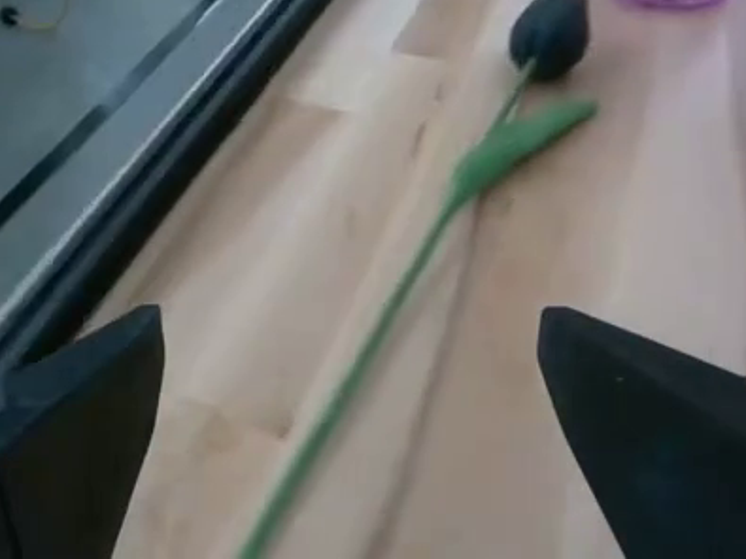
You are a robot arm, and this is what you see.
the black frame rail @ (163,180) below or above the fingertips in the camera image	above
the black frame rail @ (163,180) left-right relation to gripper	left
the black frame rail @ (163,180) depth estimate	27.7 centimeters
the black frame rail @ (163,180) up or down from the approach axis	down
